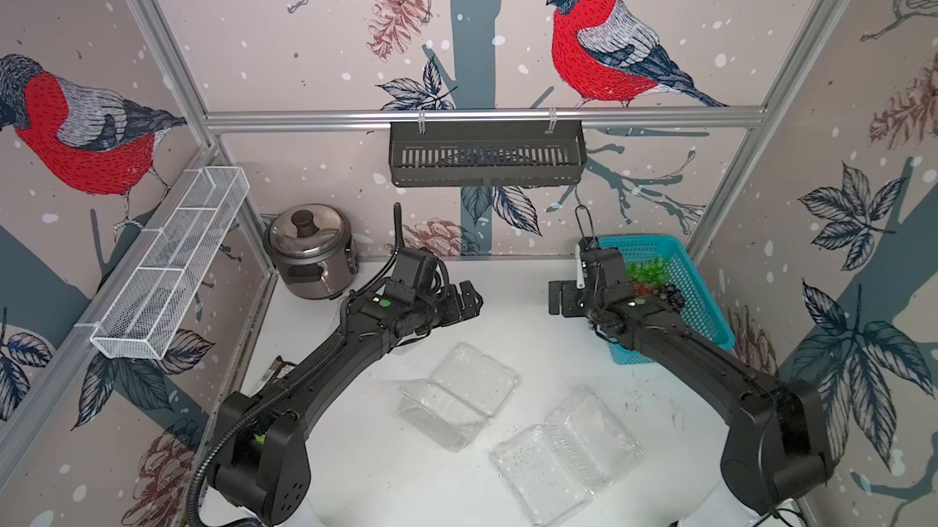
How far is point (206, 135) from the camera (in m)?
0.955
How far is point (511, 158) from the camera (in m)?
1.076
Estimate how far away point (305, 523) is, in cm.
58.1
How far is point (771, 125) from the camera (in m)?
0.939
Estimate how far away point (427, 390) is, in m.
0.954
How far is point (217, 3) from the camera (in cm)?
79.3
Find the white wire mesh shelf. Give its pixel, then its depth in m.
(143, 322), 0.710 m
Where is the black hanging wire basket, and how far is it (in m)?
(436, 153), 1.086 m
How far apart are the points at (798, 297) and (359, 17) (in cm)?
98.7
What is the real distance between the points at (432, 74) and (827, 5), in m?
0.715
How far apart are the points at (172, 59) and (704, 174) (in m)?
1.173
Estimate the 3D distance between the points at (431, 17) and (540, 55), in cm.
22.8
